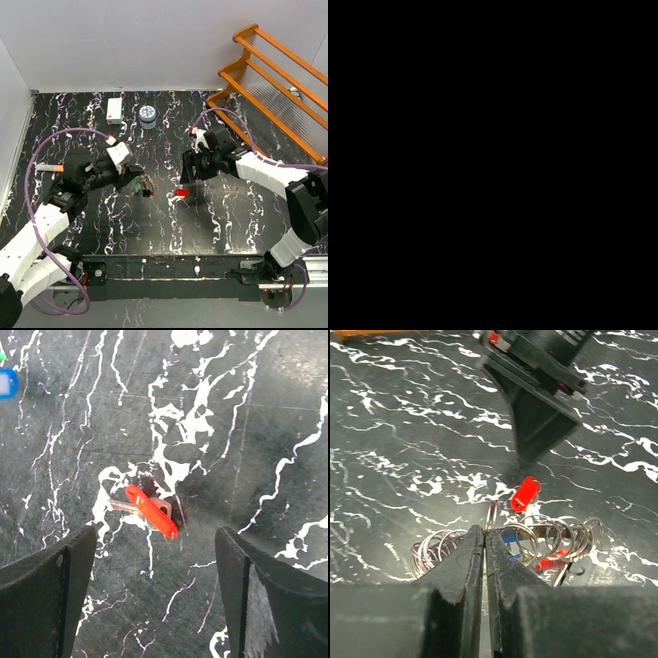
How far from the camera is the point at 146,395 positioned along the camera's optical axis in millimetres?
195

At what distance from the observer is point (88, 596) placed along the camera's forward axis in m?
0.27

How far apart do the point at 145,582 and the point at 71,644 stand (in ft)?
0.41

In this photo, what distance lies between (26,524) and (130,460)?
0.447 feet

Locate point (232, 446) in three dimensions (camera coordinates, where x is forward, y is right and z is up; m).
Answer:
(0.179, 0.041, 0.029)

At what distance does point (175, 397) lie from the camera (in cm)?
18.7

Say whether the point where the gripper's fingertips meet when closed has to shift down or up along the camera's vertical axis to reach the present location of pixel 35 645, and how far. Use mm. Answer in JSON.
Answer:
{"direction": "down", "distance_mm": 22}

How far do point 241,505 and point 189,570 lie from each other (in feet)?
0.21

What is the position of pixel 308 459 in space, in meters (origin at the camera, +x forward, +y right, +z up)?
(0.163, 0.080, 0.020)

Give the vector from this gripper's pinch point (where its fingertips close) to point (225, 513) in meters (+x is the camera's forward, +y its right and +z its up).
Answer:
(0.043, 0.045, 0.006)

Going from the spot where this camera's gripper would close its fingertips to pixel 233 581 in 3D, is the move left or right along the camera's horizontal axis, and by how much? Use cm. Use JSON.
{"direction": "right", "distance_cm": 3.1}

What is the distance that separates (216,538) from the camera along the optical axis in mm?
148

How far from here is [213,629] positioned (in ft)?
0.72

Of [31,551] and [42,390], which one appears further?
[31,551]

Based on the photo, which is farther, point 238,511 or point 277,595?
point 238,511

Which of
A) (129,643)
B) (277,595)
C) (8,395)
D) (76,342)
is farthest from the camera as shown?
(129,643)

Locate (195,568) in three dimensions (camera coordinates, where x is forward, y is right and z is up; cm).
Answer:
(21.2, 2.2, -5.4)

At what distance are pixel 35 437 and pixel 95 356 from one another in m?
0.09

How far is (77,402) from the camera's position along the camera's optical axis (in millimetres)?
220

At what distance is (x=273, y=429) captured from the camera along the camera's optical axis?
0.17 meters

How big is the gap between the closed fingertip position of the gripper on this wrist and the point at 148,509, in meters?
0.05

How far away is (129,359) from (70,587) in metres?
0.15

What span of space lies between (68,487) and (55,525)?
0.04 m

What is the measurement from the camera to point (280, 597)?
2.55 inches

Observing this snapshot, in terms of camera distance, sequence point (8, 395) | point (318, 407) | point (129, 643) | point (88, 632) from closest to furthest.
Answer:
point (318, 407)
point (8, 395)
point (129, 643)
point (88, 632)

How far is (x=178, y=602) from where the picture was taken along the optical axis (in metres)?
0.23

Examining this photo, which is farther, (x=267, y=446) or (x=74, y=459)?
(x=74, y=459)
